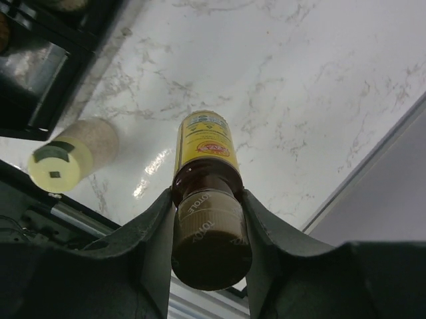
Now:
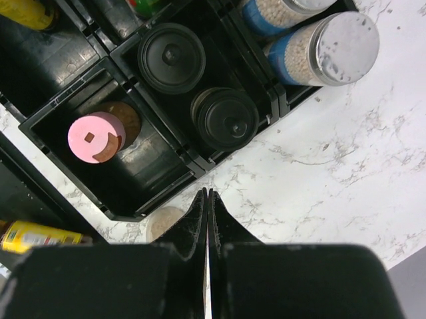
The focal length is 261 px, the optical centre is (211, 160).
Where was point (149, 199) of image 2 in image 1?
[39, 105]
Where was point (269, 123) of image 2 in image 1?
out of view
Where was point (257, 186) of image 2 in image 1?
[178, 60]
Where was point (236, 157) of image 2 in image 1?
[137, 30]
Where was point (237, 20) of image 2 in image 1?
out of view
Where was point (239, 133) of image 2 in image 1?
out of view
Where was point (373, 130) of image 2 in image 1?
out of view
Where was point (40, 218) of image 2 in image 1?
out of view
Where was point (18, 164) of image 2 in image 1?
out of view
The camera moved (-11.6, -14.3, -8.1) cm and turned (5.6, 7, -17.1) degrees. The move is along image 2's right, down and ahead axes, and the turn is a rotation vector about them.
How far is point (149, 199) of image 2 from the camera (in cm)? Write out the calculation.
Same point in image 1: (39, 105)
Lens distortion: small
With the camera's turn undone = (39, 105) rotated by (-5.6, -7, 17.1) degrees = (17, 72)
Disparity in x = 17 - 149 = -132 px
Pixels from centre = 17 - 211 = -194 px
Depth = (focal length * move right - pixels from centre * move ahead) / disparity = (261 * (-11.6) - (-194) * (-8.1)) / (-132) = (-3027.6 - 1571.4) / (-132) = -4599 / (-132) = 34.8 cm
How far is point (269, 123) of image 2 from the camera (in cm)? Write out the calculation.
Same point in image 1: out of view, so can't triangulate
Depth by eye: about 34.5 cm
